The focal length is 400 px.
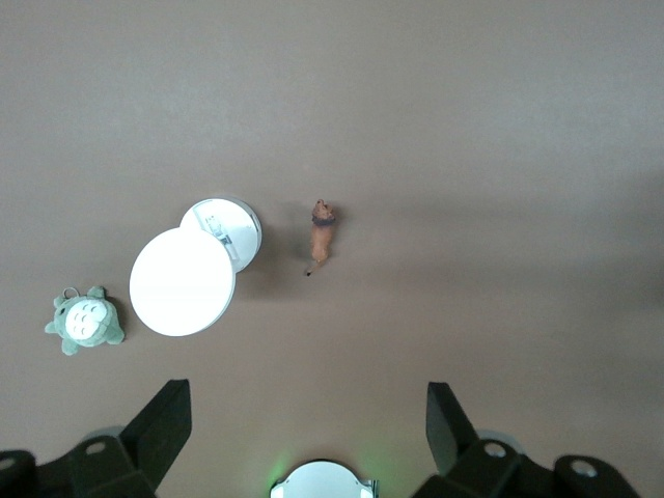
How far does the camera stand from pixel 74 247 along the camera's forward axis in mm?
635

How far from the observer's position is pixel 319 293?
0.659 metres

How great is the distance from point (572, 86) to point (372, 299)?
436mm

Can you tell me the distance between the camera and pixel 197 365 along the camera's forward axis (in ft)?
2.262

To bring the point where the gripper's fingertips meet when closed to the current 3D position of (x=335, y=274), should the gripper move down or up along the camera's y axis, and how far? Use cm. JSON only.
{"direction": "up", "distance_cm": 2.8}

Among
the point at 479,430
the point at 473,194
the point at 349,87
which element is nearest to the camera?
the point at 349,87

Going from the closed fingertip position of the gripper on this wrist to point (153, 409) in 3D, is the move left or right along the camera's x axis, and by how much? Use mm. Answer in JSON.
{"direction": "left", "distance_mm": 47}

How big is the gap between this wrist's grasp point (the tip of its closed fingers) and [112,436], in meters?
0.076

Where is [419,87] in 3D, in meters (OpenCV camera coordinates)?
(0.123, -0.241, 0.583)

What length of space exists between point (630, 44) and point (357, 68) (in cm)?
39.2

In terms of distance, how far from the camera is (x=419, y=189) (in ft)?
2.031

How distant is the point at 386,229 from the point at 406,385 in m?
0.280

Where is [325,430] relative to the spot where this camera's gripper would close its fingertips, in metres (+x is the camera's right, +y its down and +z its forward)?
(-0.008, 0.256, 0.559)

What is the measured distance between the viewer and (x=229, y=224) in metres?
0.597

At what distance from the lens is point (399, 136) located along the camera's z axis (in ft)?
1.967

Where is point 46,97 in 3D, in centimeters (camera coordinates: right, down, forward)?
(-42.0, -22.8, 58.0)

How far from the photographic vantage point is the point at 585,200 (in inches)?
24.64

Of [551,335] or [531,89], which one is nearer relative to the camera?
[531,89]

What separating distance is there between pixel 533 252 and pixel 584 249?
0.083 meters

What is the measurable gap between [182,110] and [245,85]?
0.330ft

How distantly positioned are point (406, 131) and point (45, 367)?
0.720 metres

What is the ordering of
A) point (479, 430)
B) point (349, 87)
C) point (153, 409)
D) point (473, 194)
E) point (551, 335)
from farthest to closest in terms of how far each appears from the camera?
point (479, 430), point (551, 335), point (473, 194), point (349, 87), point (153, 409)

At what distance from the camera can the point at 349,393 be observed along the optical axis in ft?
2.314

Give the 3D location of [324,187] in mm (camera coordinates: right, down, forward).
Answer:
(-17, -101, 617)

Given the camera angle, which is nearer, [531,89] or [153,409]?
[153,409]

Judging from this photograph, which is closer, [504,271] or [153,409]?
[153,409]

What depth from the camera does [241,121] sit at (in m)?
0.592
